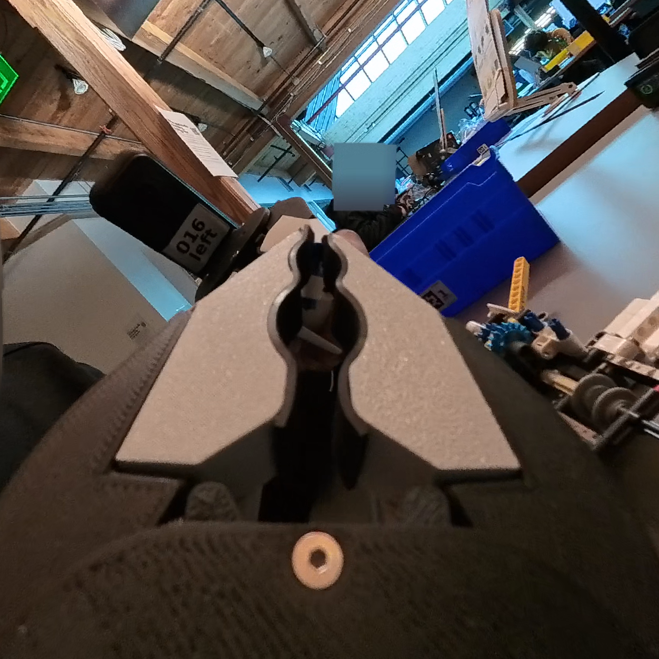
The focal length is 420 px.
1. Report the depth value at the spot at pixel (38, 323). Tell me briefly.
3.92 meters or so.
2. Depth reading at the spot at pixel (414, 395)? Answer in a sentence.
It's 0.08 meters away.
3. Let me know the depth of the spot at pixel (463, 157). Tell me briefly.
About 1.79 meters from the camera.
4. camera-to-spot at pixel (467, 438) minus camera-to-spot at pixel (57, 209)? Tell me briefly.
Close to -3.66 meters.
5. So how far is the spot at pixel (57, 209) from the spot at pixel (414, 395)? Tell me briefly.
4.59 meters
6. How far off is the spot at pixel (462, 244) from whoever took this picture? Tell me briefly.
About 0.43 meters from the camera.
